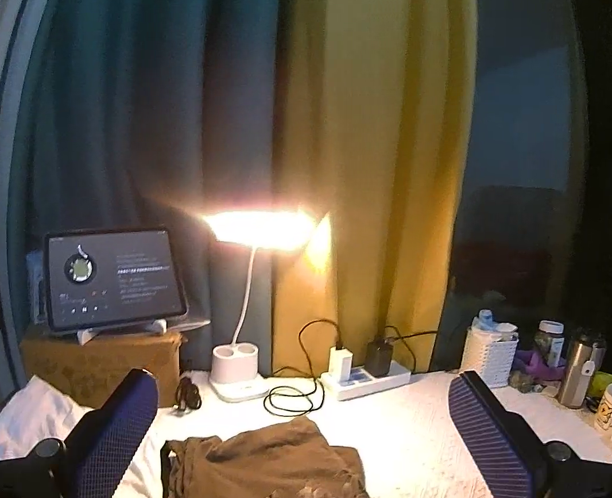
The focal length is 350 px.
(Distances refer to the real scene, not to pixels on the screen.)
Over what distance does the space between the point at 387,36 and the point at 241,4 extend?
0.27 meters

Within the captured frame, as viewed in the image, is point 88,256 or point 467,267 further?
point 467,267

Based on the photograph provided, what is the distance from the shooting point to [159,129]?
1.864ft

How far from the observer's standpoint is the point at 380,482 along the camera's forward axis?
405mm

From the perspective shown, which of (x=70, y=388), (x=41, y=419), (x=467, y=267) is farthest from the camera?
(x=467, y=267)

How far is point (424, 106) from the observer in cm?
59.2

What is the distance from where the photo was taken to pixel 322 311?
2.152 ft

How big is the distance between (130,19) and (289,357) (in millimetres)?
759

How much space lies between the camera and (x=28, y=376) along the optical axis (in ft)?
1.33

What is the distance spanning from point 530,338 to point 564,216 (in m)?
0.49

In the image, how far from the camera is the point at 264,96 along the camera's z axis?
0.56 meters

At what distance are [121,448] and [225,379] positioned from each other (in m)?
0.59

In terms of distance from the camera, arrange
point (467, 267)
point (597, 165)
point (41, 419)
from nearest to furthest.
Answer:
point (41, 419)
point (467, 267)
point (597, 165)

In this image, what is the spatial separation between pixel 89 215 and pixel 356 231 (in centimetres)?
51.8

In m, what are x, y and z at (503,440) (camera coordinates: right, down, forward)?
(0.049, 0.046, 0.067)

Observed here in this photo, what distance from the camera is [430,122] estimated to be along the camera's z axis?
1.966 feet

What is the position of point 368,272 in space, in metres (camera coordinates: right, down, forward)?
(0.121, 0.045, 0.680)

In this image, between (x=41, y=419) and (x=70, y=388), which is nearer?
(x=41, y=419)

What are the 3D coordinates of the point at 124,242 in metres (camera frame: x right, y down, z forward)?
(-0.320, -0.016, 0.564)

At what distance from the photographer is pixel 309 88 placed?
0.55m

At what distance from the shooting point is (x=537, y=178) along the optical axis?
2.874ft

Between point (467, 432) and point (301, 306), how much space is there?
576mm
